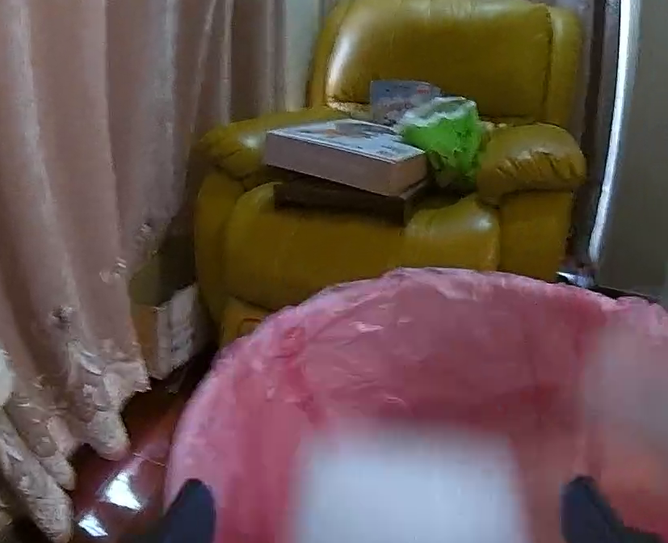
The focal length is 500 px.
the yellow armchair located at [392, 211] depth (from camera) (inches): 39.1
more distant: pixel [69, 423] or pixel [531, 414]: pixel [69, 423]
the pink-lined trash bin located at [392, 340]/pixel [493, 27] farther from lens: pixel [493, 27]
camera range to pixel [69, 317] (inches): 34.9
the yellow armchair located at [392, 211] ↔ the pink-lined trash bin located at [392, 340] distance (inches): 30.0
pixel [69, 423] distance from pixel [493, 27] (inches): 60.6
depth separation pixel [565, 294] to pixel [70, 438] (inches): 28.8
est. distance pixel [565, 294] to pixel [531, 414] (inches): 2.8
